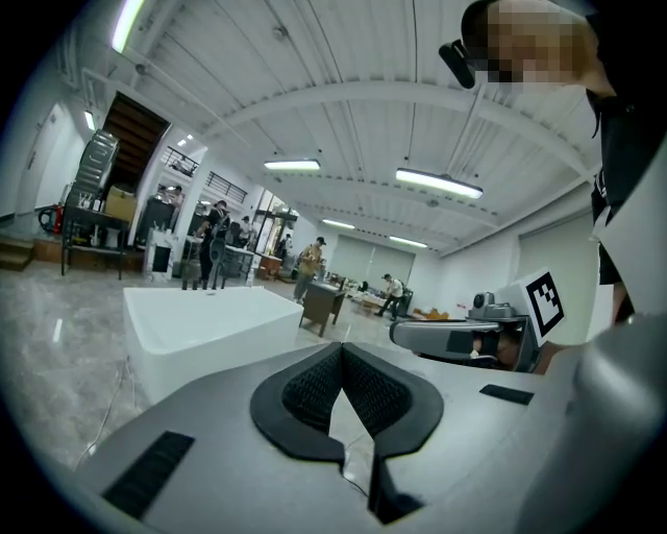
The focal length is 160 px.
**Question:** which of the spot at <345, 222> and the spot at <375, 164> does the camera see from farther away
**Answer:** the spot at <345, 222>

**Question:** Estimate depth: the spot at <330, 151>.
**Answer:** 229cm

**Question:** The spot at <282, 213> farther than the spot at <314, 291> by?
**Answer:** 280cm

